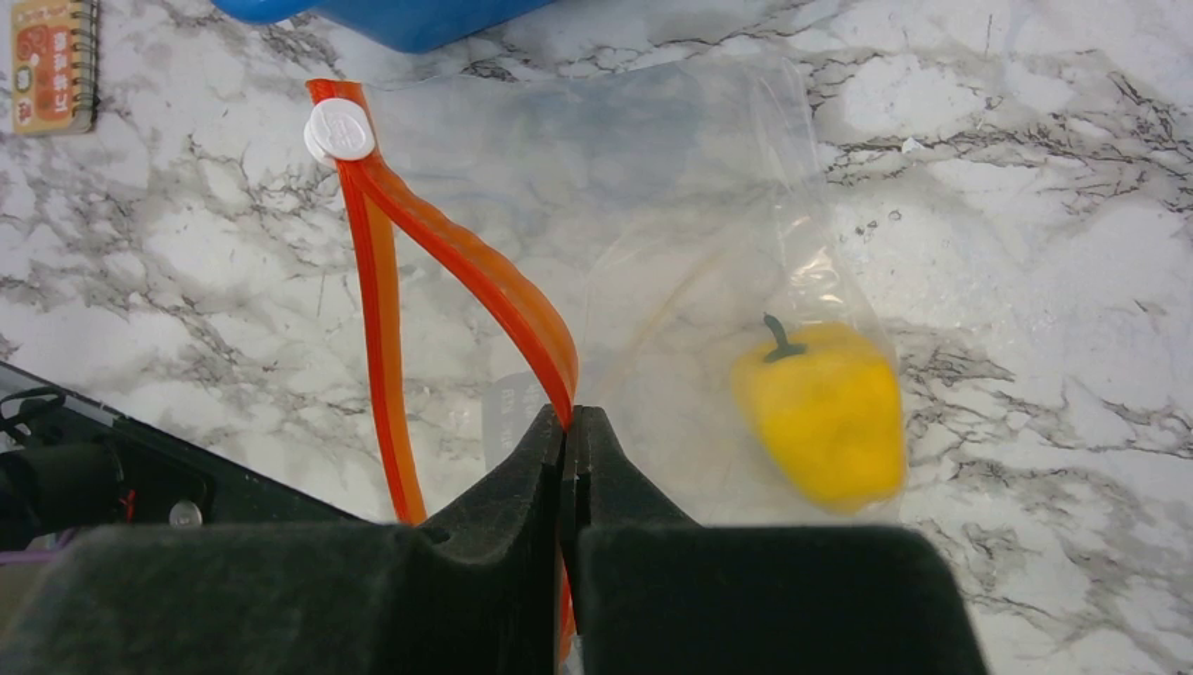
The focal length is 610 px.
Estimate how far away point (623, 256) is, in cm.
36.0
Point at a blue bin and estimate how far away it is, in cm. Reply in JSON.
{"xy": [411, 27], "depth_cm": 34.9}
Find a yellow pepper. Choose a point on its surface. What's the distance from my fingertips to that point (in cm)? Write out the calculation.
Where the fingertips would meet: pixel (572, 417), depth ≈ 14.9 cm
Yellow pepper: pixel (813, 378), depth ≈ 29.9 cm
Forward = object depth - fingertip depth = 29.9 - 14.9 = 15.0 cm
Right of the fingertips ≈ 11.1 cm
Down from the fingertips ≈ 0.0 cm
Distance = √(forward² + right² + down²) = √(15.0² + 11.1² + 0.0²) = 18.7 cm
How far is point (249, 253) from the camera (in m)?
0.434
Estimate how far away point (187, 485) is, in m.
0.445
